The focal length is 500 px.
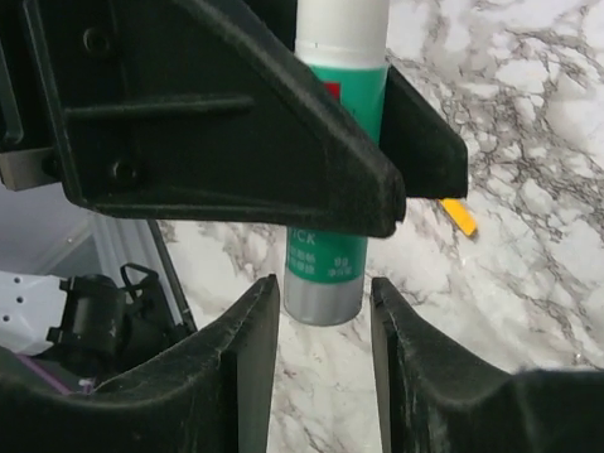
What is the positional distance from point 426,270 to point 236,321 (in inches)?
15.08

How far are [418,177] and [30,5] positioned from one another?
0.09 m

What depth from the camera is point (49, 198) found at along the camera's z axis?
74.5 cm

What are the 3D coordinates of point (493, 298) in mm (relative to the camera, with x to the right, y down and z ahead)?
(168, 63, 422)

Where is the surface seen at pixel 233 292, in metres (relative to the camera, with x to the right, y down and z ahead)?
(-0.077, 0.075, 0.578)

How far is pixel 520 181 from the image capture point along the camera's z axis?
454 millimetres

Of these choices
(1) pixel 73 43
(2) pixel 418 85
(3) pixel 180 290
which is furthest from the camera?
(3) pixel 180 290

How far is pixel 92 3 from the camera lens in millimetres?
113

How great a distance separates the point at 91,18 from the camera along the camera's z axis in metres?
0.11

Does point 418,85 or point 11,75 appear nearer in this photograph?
point 11,75

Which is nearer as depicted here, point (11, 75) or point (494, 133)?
point (11, 75)

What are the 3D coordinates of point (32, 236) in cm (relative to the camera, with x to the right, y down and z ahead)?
(-40.5, 1.5, 77.4)

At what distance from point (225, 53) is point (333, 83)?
0.02 metres

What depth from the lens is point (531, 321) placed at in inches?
15.68

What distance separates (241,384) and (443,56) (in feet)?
1.82

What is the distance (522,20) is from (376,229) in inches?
21.75

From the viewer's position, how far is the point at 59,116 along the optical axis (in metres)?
0.12

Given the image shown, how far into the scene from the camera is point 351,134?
8.4 centimetres

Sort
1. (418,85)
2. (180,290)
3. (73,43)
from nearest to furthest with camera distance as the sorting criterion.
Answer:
(73,43) < (418,85) < (180,290)

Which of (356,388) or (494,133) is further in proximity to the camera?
(494,133)

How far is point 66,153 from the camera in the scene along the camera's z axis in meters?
0.12

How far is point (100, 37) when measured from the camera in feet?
0.38
